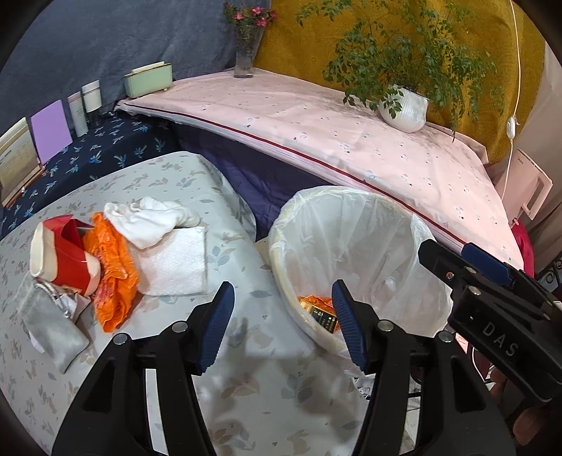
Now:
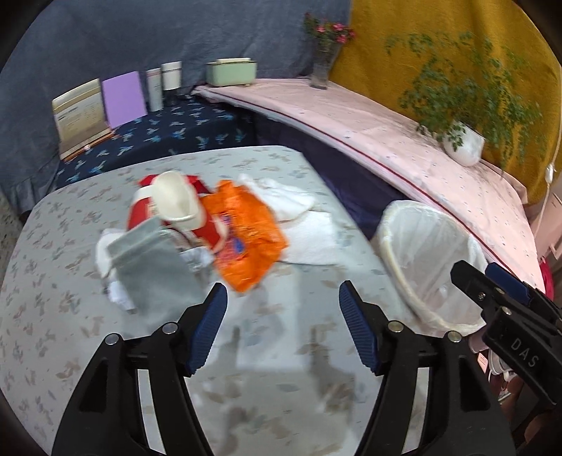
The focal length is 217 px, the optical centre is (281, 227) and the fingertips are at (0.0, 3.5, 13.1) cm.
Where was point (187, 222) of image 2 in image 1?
[43, 276]
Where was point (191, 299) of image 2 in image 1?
[75, 341]
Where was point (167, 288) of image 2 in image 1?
[58, 333]
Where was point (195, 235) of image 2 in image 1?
[56, 285]
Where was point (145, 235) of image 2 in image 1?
[28, 289]
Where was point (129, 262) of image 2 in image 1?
[28, 313]
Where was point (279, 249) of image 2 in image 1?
[130, 286]
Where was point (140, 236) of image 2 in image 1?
[26, 291]
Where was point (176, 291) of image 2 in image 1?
[64, 335]
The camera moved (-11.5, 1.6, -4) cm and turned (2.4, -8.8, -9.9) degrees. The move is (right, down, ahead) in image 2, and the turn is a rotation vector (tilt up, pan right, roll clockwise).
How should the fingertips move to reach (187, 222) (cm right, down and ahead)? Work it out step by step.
Match in image 1: (43, 276)
Lens distortion: too large to triangulate
Estimated depth ≈ 16.1 cm
Right of the camera ≈ -7.6 cm
Down from the camera ≈ -0.4 cm
From the fingertips = (right, down, depth) - fingertips = (-7.6, -0.4, 16.1) - (0.0, 3.5, 13.1) = (-7.6, -3.9, 3.0) cm
Between the fingers? no
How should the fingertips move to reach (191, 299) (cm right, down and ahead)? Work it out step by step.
Match in image 1: (75, 341)
Lens distortion: too large to triangulate
Estimated depth ≈ 17.6 cm
Right of the camera ≈ -8.2 cm
Down from the camera ≈ 6.5 cm
From the fingertips = (right, down, depth) - fingertips = (-8.2, 6.5, 17.6) - (0.0, 3.5, 13.1) = (-8.2, 3.0, 4.5) cm
Between the fingers? no
